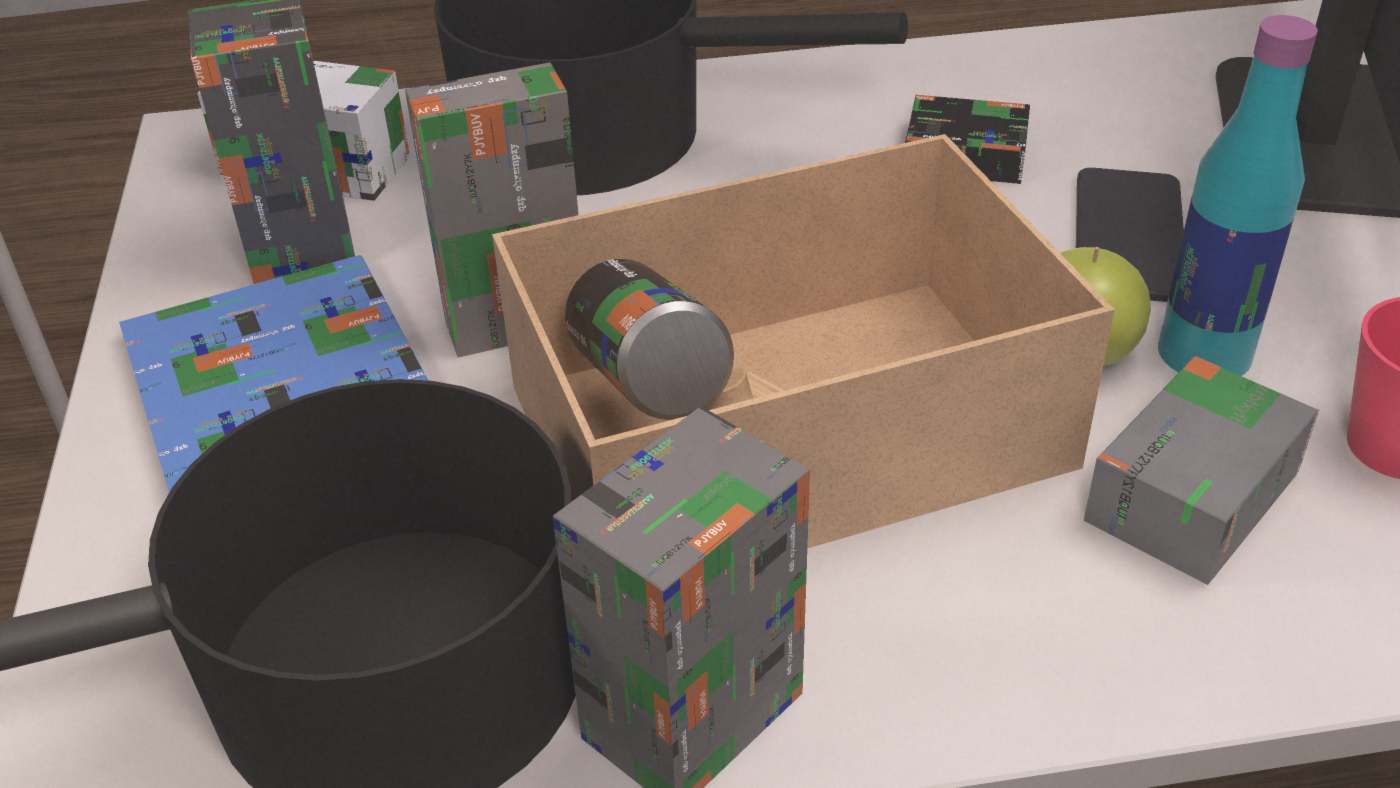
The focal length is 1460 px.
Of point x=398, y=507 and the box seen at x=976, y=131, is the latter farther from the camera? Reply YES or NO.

YES

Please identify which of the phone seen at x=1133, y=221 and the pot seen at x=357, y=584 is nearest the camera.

The pot

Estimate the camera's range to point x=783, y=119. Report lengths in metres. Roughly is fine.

1.20 meters

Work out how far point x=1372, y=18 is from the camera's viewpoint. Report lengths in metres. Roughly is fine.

1.06 meters

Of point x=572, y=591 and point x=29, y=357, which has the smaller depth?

Point x=572, y=591

